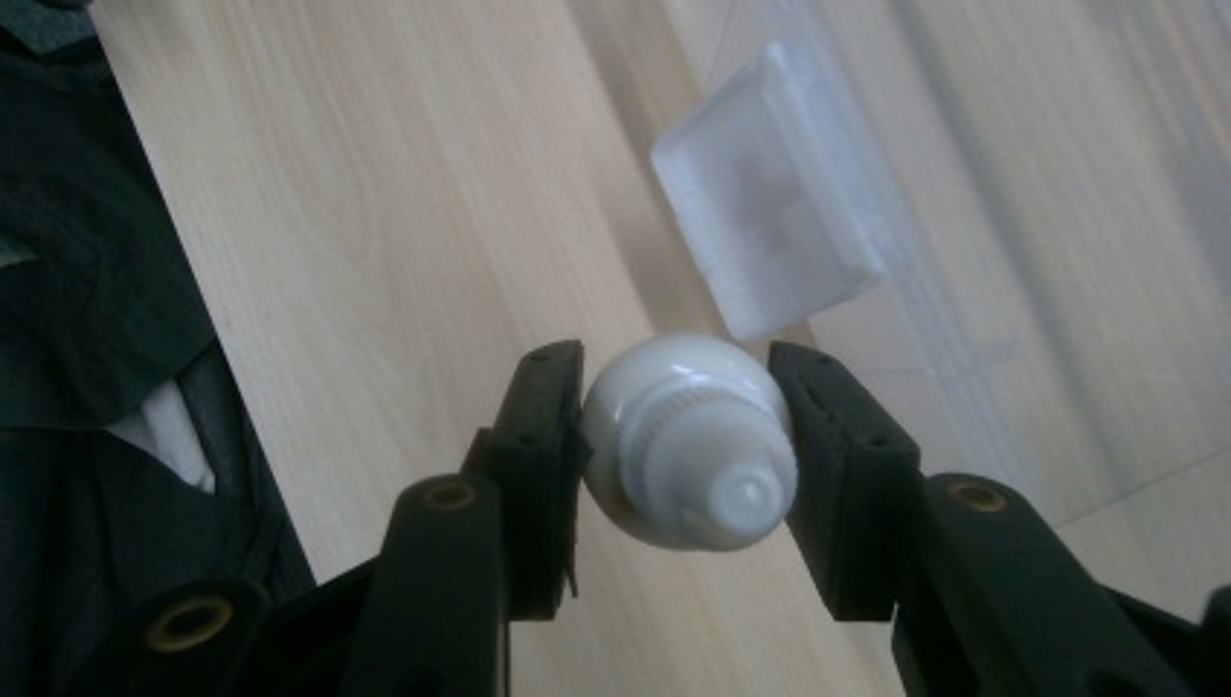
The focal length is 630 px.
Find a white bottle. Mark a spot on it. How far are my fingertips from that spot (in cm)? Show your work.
Where the fingertips would meet: at (664, 385), depth ≈ 11.2 cm
White bottle: at (686, 419), depth ≈ 7.8 cm
Ahead = object depth - fingertip depth = 7.8 - 11.2 = -3.4 cm
Right of the fingertips ≈ 0.0 cm
Down from the fingertips ≈ 0.2 cm
Straight-line distance = √(ahead² + right² + down²) = √((-3.4)² + 0.0² + 0.2²) = 3.4 cm
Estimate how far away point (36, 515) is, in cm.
29.0
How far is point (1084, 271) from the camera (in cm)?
25.3
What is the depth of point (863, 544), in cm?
7.6
